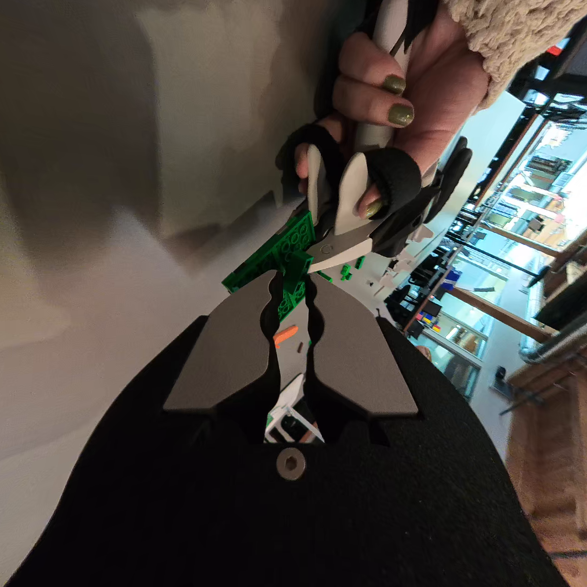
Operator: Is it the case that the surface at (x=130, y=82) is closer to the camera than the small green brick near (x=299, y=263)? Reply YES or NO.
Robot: YES
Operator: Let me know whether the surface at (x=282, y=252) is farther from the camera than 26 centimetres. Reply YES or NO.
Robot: NO
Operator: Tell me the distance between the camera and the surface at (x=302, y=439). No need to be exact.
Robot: It's about 161 centimetres away.
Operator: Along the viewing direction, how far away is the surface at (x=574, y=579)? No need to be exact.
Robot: It's 250 centimetres away.
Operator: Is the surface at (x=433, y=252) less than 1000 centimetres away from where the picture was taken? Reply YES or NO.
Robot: YES
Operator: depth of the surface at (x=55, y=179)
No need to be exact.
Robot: Estimated at 9 centimetres.
